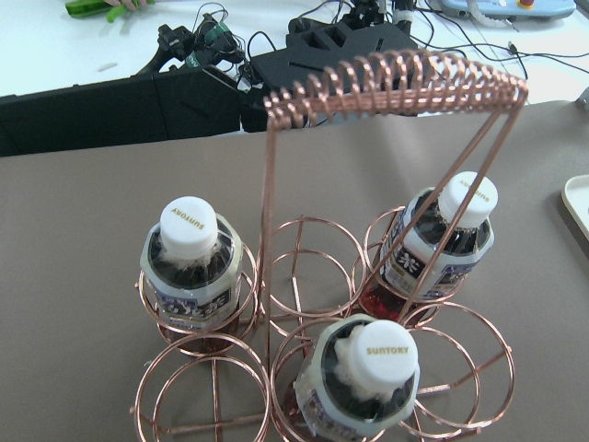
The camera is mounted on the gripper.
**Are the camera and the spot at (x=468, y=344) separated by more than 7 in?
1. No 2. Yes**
2.

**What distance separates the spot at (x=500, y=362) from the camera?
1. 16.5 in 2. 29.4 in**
1.

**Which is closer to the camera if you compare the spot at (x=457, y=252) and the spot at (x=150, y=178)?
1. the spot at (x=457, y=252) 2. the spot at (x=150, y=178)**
1.

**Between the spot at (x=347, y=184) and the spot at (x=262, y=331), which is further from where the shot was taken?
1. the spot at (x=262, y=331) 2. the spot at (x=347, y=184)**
2.

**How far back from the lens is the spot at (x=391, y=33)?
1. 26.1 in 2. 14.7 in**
1.

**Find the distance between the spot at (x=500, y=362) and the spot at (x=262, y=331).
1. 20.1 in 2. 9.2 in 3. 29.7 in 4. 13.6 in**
2.

